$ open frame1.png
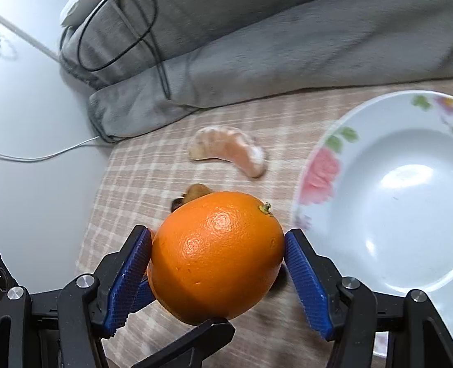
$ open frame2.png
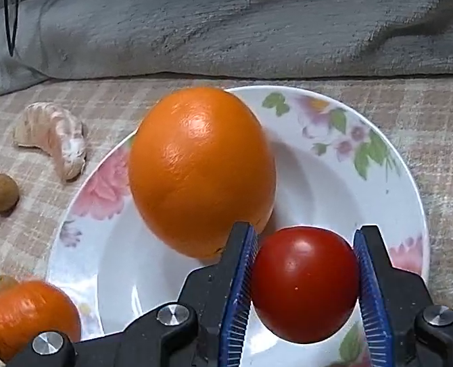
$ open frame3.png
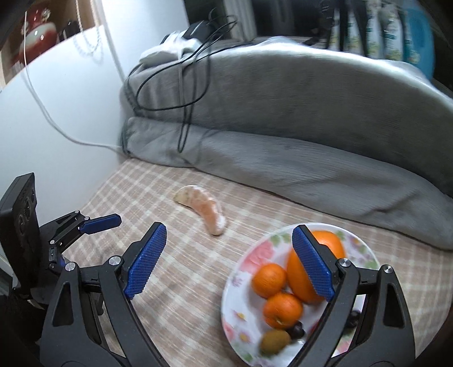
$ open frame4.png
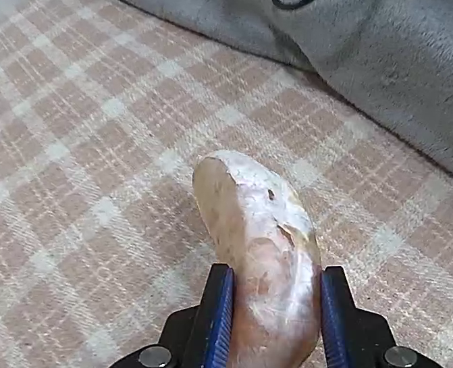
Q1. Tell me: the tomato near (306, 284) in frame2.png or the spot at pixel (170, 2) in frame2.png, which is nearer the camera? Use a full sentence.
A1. Of the tomato near (306, 284) in frame2.png and the spot at pixel (170, 2) in frame2.png, the lower depth value goes to the tomato near (306, 284) in frame2.png.

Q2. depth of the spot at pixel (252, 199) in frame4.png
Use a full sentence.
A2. Along the camera's viewing axis, the spot at pixel (252, 199) in frame4.png is 127mm out.

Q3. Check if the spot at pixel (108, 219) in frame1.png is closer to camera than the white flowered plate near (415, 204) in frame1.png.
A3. No.

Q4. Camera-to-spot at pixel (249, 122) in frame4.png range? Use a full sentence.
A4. From where the picture was taken, the spot at pixel (249, 122) in frame4.png is about 205mm away.

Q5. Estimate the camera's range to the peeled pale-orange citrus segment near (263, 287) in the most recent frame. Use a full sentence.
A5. The distance between the lens and the peeled pale-orange citrus segment near (263, 287) in the most recent frame is 110mm.

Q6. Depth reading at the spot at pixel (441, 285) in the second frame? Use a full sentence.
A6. From where the picture was taken, the spot at pixel (441, 285) in the second frame is about 155mm away.

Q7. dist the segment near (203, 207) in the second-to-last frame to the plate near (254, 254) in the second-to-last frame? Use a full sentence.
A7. The straight-line distance between the segment near (203, 207) in the second-to-last frame and the plate near (254, 254) in the second-to-last frame is 111mm.

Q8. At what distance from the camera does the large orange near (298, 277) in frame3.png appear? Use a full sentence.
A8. The camera is separated from the large orange near (298, 277) in frame3.png by 128mm.

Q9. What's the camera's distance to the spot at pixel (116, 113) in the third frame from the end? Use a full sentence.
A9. The photo places the spot at pixel (116, 113) in the third frame from the end at a depth of 309mm.

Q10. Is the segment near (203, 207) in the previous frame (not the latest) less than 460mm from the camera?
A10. Yes.

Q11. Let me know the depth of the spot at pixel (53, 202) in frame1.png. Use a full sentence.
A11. The distance from the camera to the spot at pixel (53, 202) in frame1.png is 401mm.

